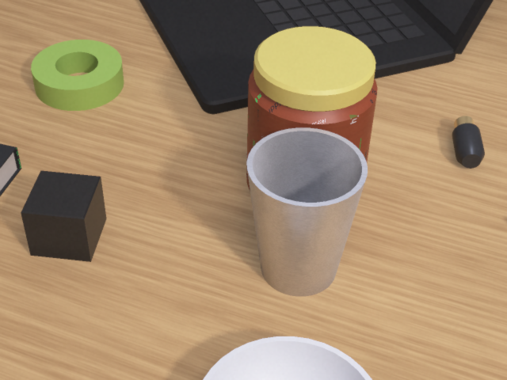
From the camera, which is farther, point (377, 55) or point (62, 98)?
point (377, 55)

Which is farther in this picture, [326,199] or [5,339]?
[326,199]

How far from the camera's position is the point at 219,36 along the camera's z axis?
684 millimetres

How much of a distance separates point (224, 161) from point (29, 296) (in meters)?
0.166

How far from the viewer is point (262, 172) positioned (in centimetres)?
48.2

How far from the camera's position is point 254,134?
51.8cm

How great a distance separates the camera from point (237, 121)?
0.621 m

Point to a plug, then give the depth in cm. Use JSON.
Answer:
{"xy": [467, 142], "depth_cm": 57.8}

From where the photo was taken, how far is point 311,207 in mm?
436

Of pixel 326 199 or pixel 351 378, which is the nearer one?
pixel 351 378

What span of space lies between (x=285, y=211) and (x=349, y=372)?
0.088m

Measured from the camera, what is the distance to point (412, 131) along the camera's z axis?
616 millimetres

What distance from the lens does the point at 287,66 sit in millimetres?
493

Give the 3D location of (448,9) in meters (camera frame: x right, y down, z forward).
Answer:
(0.158, -0.146, 0.684)

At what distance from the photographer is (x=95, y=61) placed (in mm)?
649

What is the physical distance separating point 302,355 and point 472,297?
4.81 inches

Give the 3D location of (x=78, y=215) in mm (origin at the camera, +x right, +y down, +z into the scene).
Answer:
(-101, 15, 490)

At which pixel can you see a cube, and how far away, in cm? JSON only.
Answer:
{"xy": [64, 215], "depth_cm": 49.0}

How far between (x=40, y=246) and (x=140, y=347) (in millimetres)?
95
